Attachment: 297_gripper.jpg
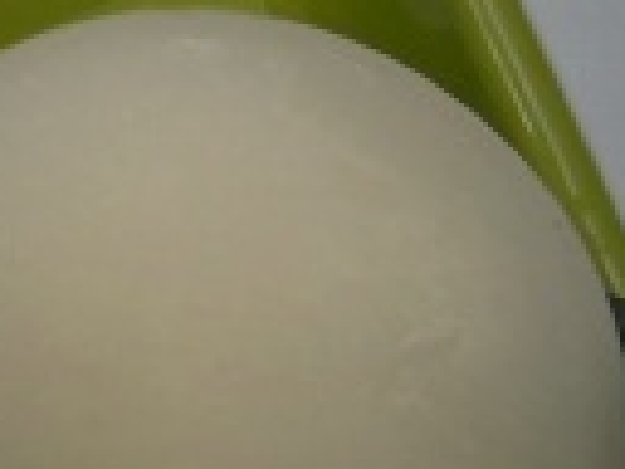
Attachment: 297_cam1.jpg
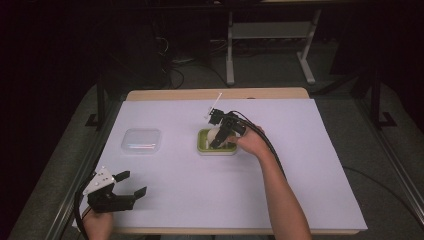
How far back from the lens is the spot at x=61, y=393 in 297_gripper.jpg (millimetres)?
71 millimeters.

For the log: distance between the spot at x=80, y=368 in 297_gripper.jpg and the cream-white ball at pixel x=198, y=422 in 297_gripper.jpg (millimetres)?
9 millimeters.

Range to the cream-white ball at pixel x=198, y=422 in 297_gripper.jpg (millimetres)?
72 millimeters.

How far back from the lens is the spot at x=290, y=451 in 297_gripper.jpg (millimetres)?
73 millimeters.

